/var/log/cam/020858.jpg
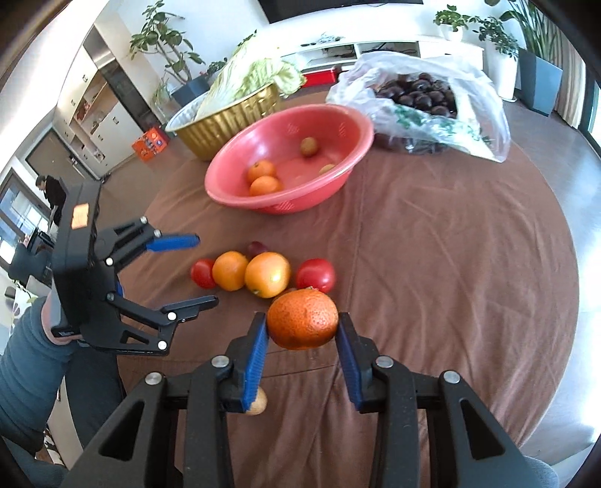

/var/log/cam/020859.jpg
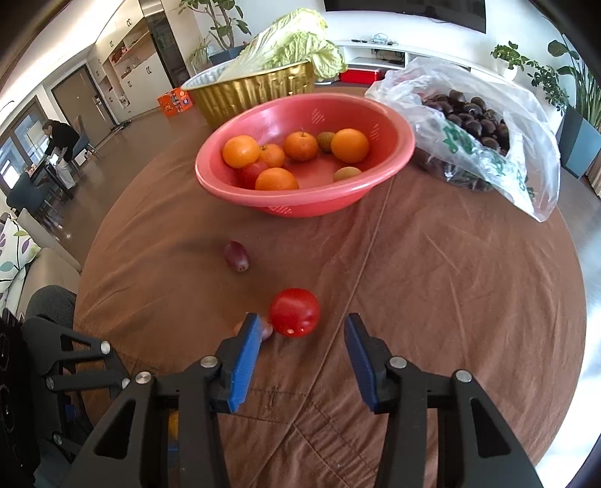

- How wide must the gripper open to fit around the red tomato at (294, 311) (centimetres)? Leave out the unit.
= 3.1
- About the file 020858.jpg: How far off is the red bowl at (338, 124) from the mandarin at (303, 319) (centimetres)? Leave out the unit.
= 25.0
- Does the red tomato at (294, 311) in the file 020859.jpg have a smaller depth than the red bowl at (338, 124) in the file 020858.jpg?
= Yes
